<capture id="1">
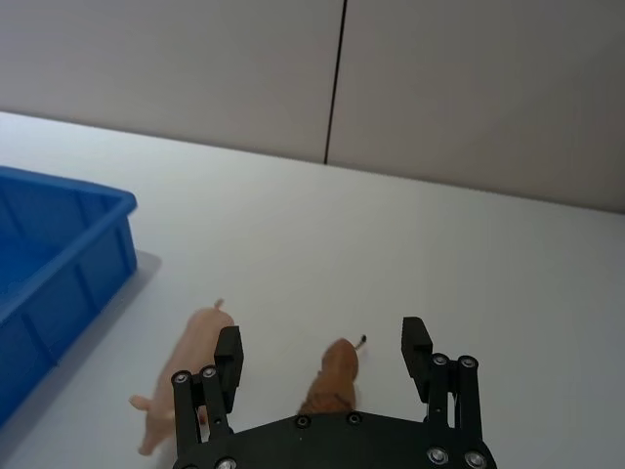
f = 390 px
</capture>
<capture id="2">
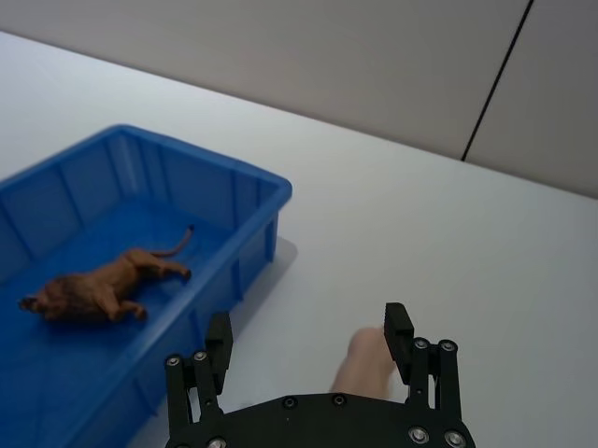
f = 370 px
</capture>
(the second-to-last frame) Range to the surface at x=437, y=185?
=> 514 millimetres
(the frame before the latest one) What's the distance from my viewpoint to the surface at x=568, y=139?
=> 452 millimetres
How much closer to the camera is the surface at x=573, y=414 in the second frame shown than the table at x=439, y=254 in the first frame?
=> 164 millimetres
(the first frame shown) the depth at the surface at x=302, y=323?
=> 308 millimetres
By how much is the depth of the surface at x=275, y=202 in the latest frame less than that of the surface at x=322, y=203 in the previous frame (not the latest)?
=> 194 millimetres
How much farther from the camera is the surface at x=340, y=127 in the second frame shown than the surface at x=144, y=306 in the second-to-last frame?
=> 197 millimetres
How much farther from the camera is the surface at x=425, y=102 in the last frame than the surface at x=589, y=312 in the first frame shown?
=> 101 millimetres
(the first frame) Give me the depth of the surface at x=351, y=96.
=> 479 millimetres
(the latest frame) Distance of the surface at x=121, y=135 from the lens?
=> 323 millimetres
